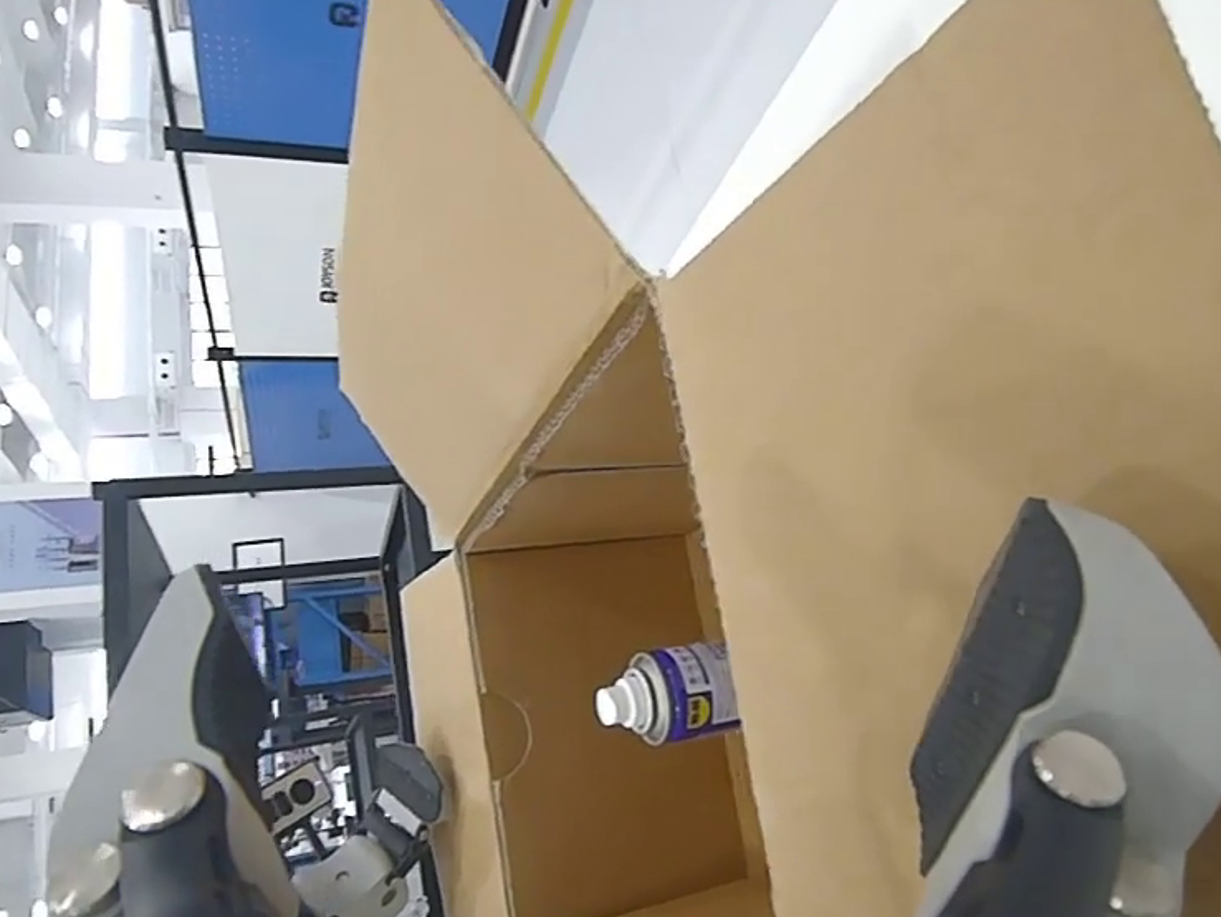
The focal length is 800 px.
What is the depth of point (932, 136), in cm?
13.6
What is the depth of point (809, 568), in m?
0.171
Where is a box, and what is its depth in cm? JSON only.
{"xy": [1008, 287], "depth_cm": 12.4}
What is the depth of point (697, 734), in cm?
37.5
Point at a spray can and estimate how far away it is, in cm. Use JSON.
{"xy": [677, 694], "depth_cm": 36.6}
